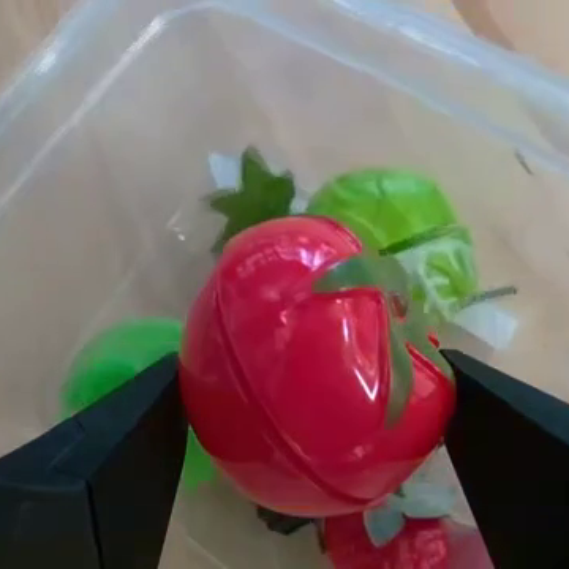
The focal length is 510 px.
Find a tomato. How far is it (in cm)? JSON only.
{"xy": [286, 384], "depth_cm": 7.7}
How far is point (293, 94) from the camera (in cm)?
20.3
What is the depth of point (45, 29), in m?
0.22
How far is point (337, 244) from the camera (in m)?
0.09
